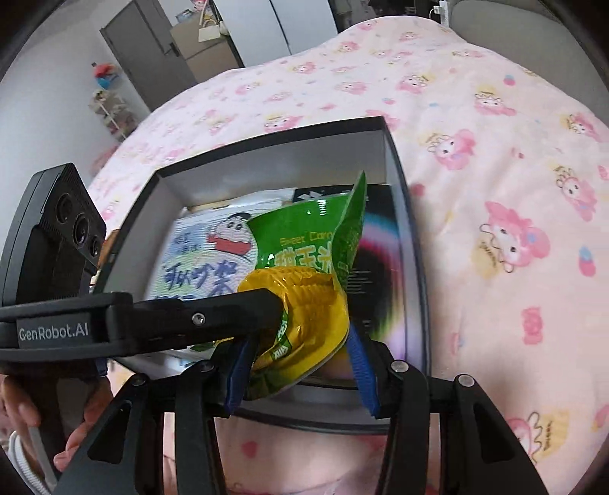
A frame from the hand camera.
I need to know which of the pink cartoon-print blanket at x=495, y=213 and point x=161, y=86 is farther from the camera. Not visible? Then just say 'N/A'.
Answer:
point x=161, y=86
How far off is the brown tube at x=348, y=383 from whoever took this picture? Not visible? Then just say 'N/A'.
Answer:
N/A
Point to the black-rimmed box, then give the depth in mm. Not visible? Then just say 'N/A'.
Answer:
x=411, y=236, 124 mm
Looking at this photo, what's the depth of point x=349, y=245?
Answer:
129 mm
